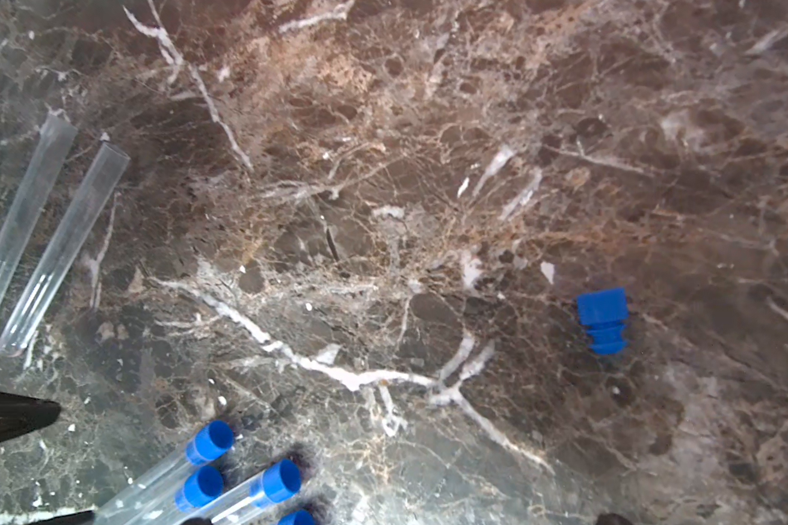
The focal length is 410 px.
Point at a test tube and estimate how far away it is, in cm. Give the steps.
Location: (110, 162)
Opposite edges: (7, 353), (117, 149)
Size in the image = √((117 - 7)² + (353 - 149)²) = 232 px
Actual size ≈ 15.2 cm
Distance = focal length × actual size / size in the image = 410 × 15.2 / 232 = 26.9 cm
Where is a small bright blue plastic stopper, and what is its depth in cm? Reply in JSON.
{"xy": [203, 485], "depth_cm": 19.6}
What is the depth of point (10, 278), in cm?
28.5
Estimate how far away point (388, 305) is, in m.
0.183
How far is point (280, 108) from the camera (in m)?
0.217
